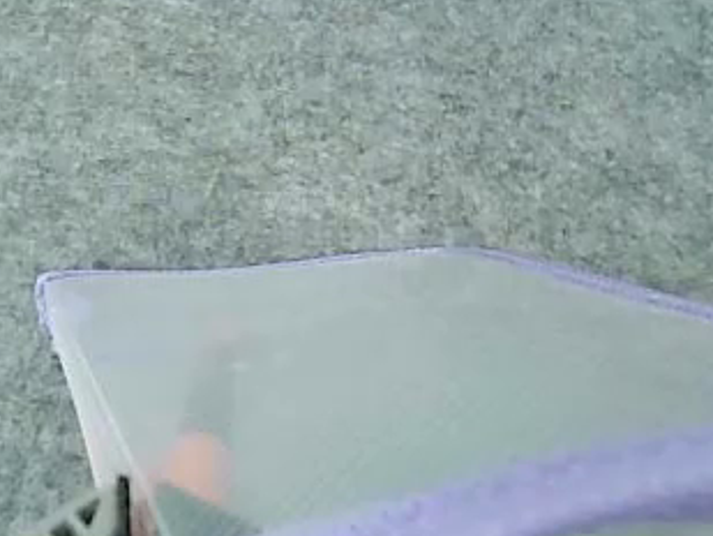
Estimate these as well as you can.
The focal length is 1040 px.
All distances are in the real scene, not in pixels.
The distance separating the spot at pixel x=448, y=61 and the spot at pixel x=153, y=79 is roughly 9.3 centimeters.
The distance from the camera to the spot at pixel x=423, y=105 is 33.2 centimeters.
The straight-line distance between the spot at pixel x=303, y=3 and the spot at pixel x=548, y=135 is 8.7 centimeters.
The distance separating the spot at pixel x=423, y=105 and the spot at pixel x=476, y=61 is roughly 2.4 centimeters.
